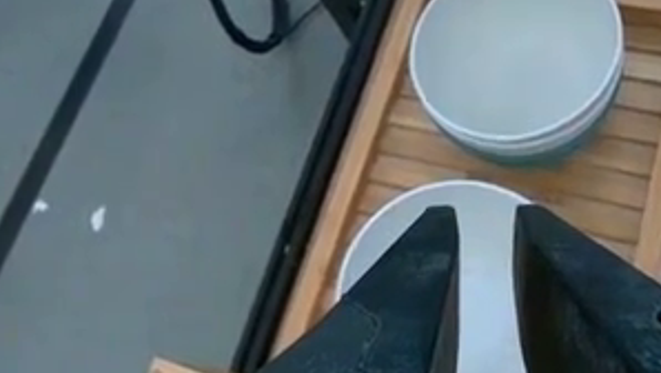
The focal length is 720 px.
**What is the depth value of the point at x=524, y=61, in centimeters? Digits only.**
53.4

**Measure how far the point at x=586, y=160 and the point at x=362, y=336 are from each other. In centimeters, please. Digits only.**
51.0

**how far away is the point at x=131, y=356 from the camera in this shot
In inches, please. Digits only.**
61.9

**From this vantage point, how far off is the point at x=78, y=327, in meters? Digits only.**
1.644

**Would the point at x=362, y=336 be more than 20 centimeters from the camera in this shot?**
No.

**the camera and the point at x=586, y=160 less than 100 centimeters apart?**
Yes.

